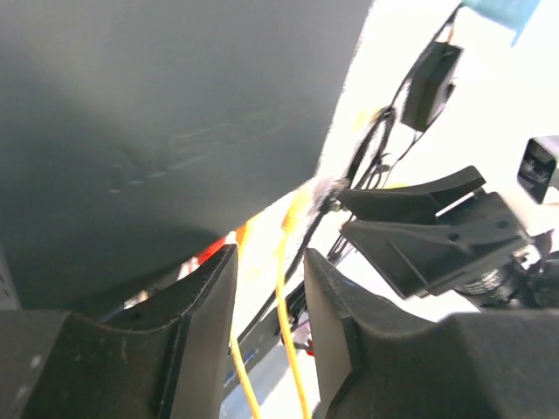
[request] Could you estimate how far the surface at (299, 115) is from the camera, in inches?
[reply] 5.8 inches
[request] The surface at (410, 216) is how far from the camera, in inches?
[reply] 11.8 inches
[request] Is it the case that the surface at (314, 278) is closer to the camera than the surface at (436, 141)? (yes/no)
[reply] yes
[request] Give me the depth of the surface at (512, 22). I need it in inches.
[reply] 12.2 inches
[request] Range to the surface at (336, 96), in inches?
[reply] 6.9 inches
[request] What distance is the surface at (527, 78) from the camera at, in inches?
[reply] 21.9 inches
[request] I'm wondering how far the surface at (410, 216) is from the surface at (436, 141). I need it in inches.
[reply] 16.6 inches
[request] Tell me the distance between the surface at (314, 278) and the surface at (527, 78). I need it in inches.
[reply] 25.6 inches
